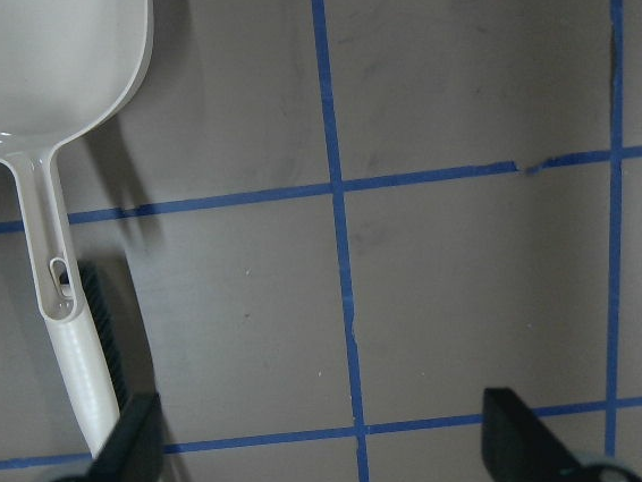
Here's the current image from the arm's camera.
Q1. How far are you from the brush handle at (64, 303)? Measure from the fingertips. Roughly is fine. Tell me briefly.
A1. That's about 28 centimetres.

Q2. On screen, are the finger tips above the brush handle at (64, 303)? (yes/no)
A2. No.

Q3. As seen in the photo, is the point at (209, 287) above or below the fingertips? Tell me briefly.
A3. In the photo, the point at (209, 287) is above the fingertips.

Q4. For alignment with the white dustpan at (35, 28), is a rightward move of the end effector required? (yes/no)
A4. no

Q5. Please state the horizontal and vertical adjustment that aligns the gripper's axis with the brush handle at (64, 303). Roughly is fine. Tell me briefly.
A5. Go 17 centimetres left and 3 centimetres down.

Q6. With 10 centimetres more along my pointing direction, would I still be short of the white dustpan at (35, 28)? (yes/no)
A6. yes

